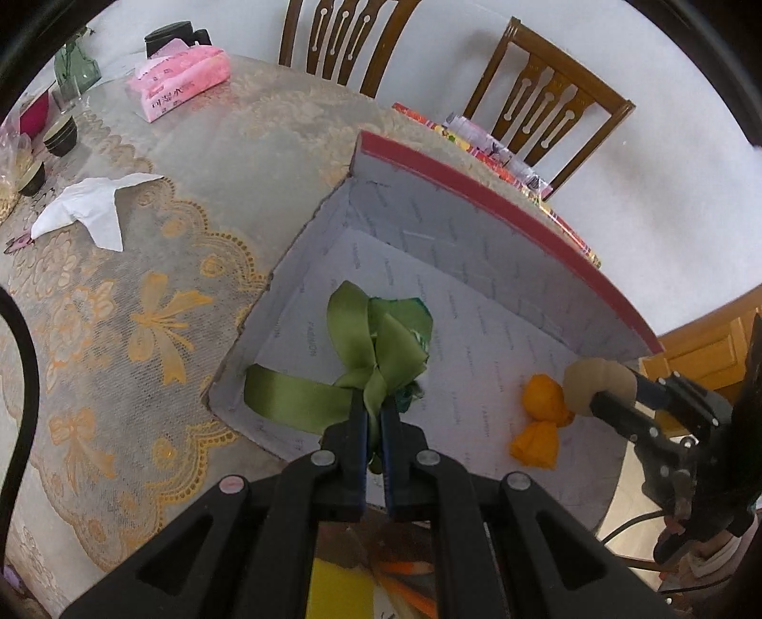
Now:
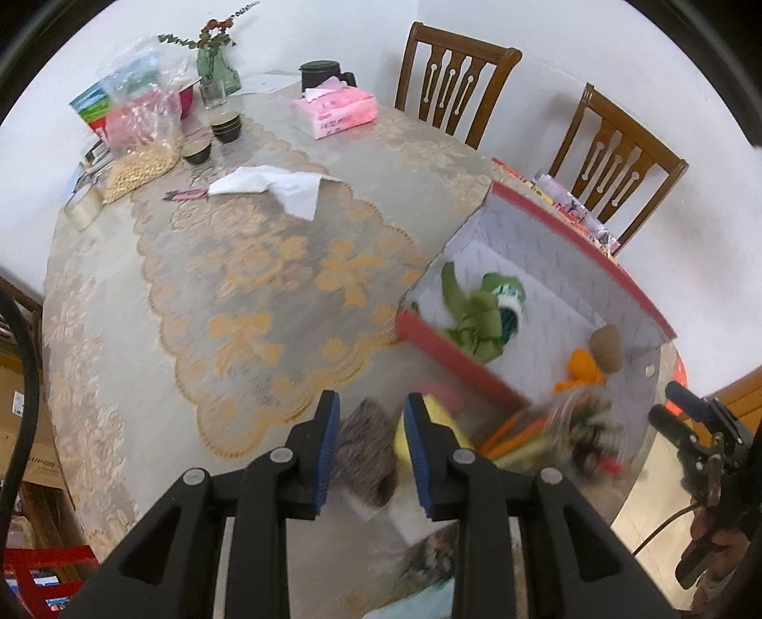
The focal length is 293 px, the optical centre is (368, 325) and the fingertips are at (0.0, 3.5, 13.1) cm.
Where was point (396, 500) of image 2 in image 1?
out of view
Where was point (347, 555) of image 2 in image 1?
out of view
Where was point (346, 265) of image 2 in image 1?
[159, 316]
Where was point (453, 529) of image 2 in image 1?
out of view
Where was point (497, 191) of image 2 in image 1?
[371, 149]
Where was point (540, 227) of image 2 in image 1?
[453, 198]
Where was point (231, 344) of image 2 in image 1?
[70, 451]
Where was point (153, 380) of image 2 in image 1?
[33, 495]
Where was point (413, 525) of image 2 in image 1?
out of view
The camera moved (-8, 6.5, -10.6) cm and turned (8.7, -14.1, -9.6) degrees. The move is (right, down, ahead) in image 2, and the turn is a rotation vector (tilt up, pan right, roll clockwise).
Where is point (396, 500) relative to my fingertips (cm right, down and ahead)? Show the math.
Same point in image 1: out of view, so can't triangulate
Depth ≈ 19.5 cm
Right of the camera ≈ 2.1 cm
Down from the camera ≈ 13.5 cm
Offset = (right, down, depth) - fingertips = (2.1, 13.5, 19.5) - (0.0, 3.5, 13.1) = (2.1, 10.0, 6.4) cm
If I closed now, would that point be between the fingertips? no
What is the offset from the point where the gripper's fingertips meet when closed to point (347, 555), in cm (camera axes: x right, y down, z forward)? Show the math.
Same point in image 1: out of view, so can't triangulate
Depth ≈ 18.6 cm
Right of the camera ≈ -1.7 cm
Down from the camera ≈ 19.1 cm
Offset = (right, down, depth) - fingertips = (-1.7, 19.1, 18.6) - (0.0, 3.5, 13.1) = (-1.7, 15.6, 5.5) cm
If I closed now, would that point be between the fingertips? no
